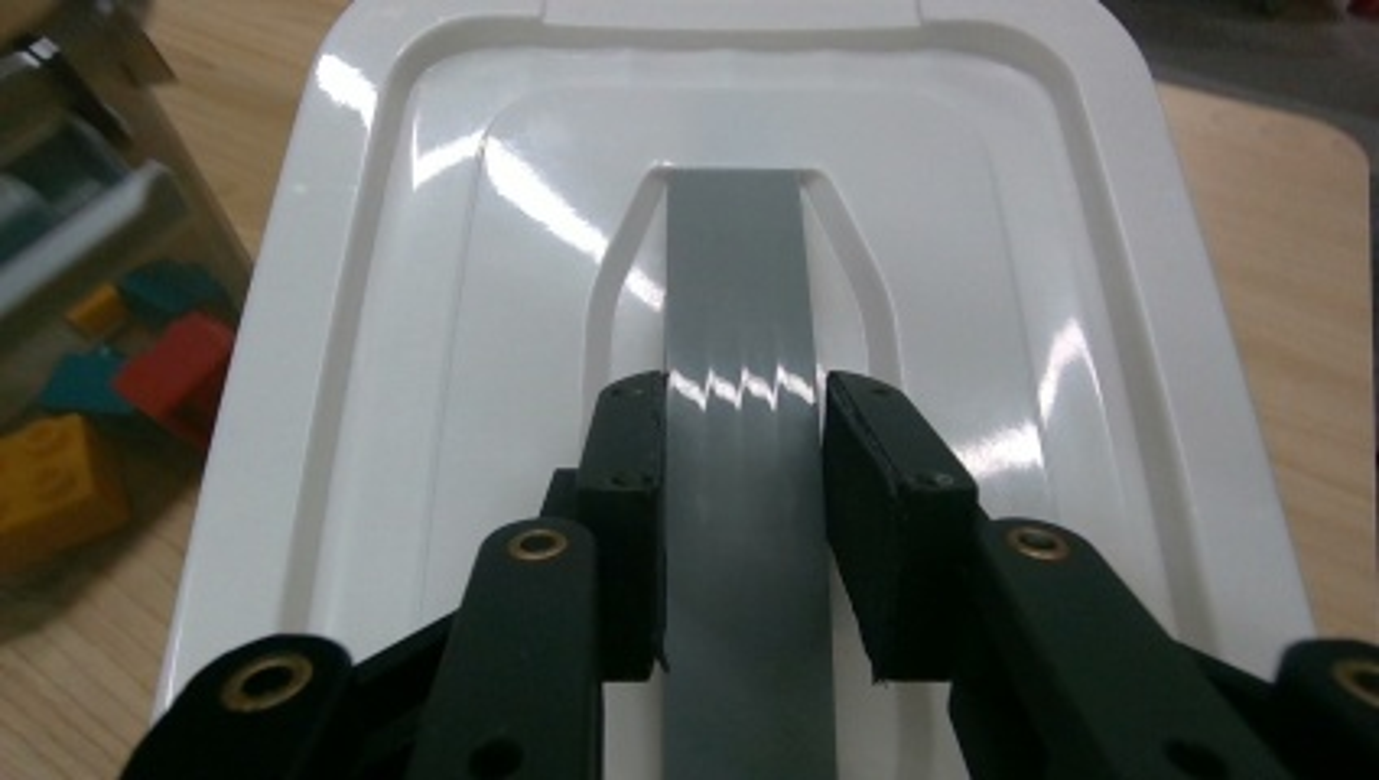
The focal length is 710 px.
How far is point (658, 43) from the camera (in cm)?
17.2
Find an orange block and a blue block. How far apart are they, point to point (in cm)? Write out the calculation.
Orange block: pixel (63, 498), depth ≈ 19.3 cm
Blue block: pixel (170, 287), depth ≈ 18.4 cm
Gap in the image plane ≈ 6.8 cm
Depth gap = 19.3 - 18.4 = 0.9 cm
Total distance = √(gap in the image plane² + depth gap²) = √(6.8² + 0.9²) = 6.9 cm
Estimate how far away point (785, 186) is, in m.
0.141
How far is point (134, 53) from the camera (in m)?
0.147
